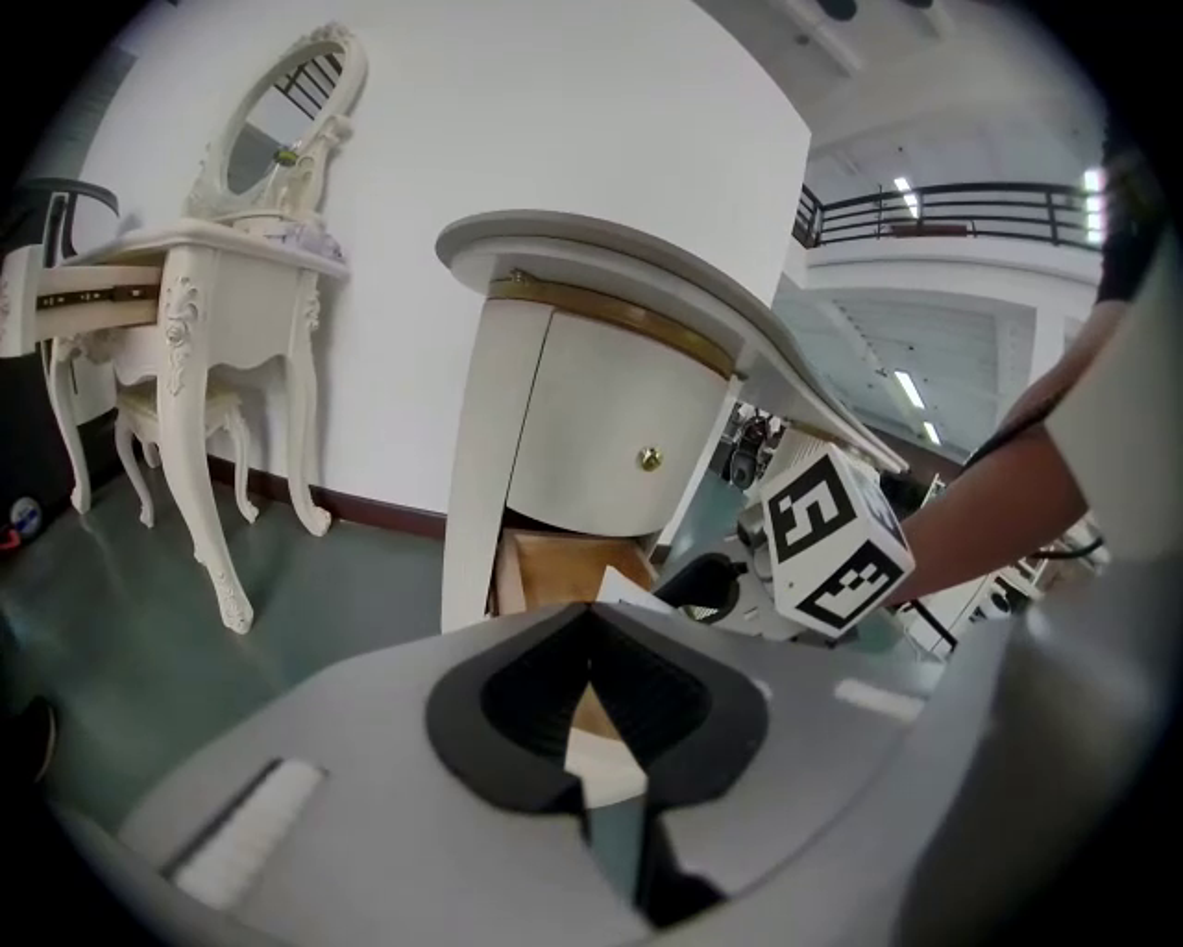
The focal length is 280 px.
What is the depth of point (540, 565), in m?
0.430
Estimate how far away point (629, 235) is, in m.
0.149
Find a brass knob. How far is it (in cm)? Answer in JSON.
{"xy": [651, 455], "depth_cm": 28.7}
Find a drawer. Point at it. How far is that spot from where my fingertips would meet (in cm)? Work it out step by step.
Where the fingertips would meet: pixel (607, 598), depth ≈ 11.0 cm
Drawer: pixel (610, 396), depth ≈ 26.5 cm
Ahead = object depth - fingertip depth = 26.5 - 11.0 = 15.5 cm
Right of the fingertips ≈ 1.4 cm
Down from the fingertips ≈ -12.5 cm
Total distance = √(ahead² + right² + down²) = √(15.5² + 1.4² + (-12.5)²) = 20.0 cm
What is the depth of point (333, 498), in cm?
71.3
